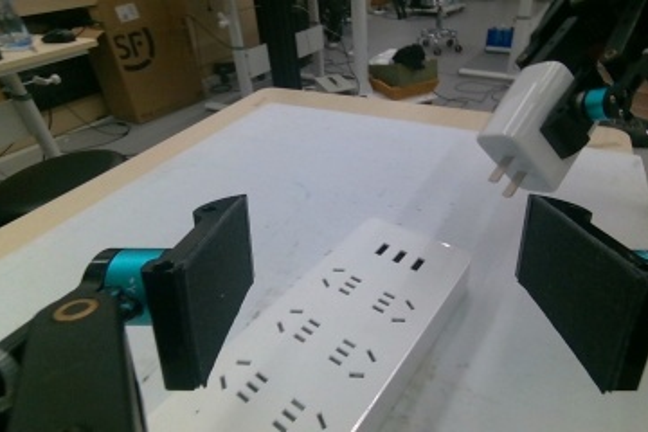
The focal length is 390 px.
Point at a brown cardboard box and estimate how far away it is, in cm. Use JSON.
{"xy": [144, 67], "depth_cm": 229.7}
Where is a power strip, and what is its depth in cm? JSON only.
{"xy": [315, 369], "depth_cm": 20.2}
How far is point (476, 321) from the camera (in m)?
0.258
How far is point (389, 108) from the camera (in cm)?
59.7
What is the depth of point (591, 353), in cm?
7.8
